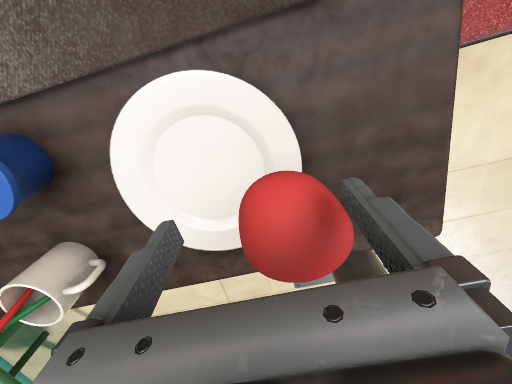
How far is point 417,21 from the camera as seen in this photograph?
0.258m

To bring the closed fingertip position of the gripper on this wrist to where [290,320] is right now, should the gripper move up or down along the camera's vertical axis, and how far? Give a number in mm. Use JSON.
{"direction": "down", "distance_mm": 18}

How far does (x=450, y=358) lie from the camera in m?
0.043

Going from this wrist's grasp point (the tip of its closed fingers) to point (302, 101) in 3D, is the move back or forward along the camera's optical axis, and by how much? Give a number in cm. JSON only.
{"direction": "forward", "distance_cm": 14.1}

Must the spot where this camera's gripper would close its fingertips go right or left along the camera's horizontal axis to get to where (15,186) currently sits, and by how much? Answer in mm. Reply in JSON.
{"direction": "left", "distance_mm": 282}

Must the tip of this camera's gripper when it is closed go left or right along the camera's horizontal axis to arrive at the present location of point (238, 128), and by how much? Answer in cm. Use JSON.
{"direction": "left", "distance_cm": 2.4}

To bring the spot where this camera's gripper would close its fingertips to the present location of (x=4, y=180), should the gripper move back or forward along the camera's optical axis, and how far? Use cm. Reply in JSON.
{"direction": "forward", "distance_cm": 10.9}

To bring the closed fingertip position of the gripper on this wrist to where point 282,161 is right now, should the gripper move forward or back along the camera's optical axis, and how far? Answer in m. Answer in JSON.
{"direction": "forward", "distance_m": 0.159}

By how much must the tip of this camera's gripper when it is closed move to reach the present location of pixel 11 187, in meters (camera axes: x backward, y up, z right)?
(-0.114, 0.019, -0.282)

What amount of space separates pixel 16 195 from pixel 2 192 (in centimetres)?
1.3

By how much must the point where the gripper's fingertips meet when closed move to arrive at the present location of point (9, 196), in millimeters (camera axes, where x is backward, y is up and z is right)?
(-118, 9, -288)

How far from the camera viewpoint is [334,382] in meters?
0.044

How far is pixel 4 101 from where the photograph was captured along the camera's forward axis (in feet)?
0.942

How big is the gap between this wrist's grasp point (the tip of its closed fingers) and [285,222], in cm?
2.0

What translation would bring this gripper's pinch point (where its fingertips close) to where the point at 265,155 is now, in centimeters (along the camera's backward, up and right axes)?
(-16.2, 6.3, 1.2)

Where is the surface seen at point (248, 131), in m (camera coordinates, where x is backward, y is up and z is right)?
(-0.304, 0.079, -0.010)

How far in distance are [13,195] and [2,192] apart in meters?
0.013

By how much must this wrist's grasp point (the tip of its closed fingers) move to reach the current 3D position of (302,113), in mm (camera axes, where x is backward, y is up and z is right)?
(-147, 115, 59)

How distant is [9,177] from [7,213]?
50mm

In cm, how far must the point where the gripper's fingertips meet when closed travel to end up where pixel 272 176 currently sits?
3.9
